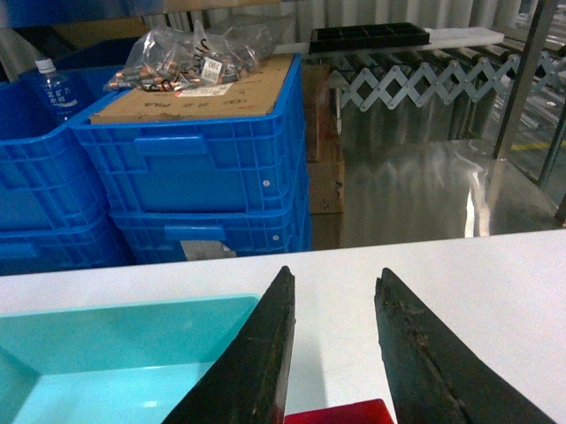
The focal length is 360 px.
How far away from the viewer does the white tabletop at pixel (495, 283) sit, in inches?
Roughly 18.9 in.
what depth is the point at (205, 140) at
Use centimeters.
Approximately 50.6 cm.
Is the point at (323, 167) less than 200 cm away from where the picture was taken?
yes
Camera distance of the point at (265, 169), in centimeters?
The camera is 53.2 cm from the point at (265, 169).
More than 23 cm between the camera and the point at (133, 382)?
yes
